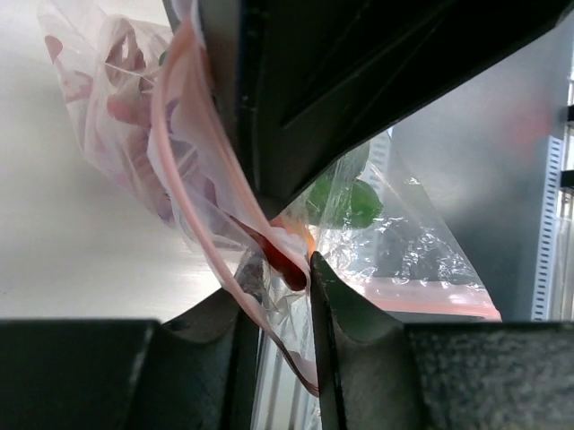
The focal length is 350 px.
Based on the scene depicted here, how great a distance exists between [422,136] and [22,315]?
510 mm

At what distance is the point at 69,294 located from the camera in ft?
1.06

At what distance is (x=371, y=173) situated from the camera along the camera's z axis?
458 millimetres

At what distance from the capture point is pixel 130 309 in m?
0.35

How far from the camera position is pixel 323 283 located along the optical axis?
0.11m

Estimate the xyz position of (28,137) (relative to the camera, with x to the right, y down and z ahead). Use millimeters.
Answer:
(-238, -67, 317)

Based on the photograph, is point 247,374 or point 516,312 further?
point 516,312

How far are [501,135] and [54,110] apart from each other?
2.007ft

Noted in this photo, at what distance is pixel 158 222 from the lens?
35.8cm

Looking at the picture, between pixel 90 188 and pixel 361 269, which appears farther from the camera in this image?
pixel 361 269

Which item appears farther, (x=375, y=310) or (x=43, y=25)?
(x=43, y=25)

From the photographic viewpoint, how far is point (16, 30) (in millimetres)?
318

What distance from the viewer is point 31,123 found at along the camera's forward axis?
319 mm

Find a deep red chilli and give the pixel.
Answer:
(277, 259)

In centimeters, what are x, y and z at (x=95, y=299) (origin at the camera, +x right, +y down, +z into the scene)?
(-18.6, 8.5, 33.3)

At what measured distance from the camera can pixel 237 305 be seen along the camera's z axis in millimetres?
94

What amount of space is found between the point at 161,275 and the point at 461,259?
0.42 m

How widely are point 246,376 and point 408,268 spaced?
438 millimetres
